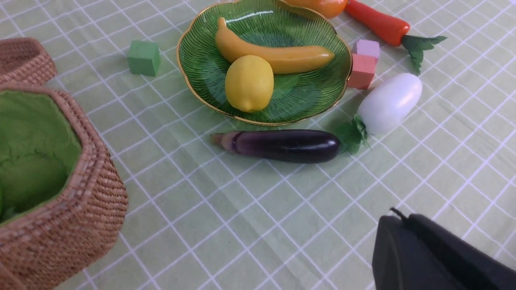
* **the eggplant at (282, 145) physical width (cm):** 3.8
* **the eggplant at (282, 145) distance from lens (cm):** 43.6
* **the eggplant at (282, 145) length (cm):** 15.1
